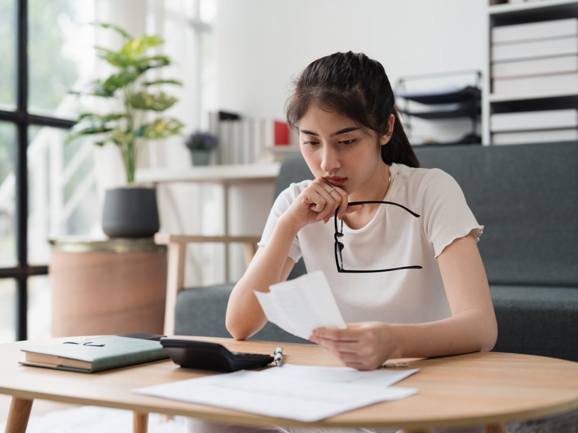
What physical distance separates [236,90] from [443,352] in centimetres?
297

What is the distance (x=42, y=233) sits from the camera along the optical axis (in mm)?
3227

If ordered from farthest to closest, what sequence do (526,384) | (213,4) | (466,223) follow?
(213,4), (466,223), (526,384)

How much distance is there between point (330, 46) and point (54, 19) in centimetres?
138

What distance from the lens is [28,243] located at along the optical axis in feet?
9.93

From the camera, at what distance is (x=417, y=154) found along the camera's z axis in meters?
2.44

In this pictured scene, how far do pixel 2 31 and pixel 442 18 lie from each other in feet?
6.61

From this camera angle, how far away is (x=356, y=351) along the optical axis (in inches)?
32.3

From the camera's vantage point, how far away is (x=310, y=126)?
1195 mm

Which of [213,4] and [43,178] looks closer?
[43,178]

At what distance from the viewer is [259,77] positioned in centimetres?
364

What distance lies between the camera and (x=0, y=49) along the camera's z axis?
293 cm

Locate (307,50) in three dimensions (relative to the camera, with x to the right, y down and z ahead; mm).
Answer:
(101, -887, 3497)

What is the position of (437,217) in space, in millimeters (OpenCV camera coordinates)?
(267, 1, 1184)

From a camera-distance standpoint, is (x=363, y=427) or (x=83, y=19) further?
(x=83, y=19)

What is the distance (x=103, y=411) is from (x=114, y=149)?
1.35m

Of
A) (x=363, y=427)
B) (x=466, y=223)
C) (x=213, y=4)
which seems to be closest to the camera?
(x=363, y=427)

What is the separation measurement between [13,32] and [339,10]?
62.4 inches

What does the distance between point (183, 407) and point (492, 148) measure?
1908 mm

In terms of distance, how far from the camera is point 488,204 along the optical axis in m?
2.31

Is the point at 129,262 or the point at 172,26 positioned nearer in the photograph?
the point at 129,262

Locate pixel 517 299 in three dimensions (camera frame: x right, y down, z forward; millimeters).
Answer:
(633, 229, 1823)

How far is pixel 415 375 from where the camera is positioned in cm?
81
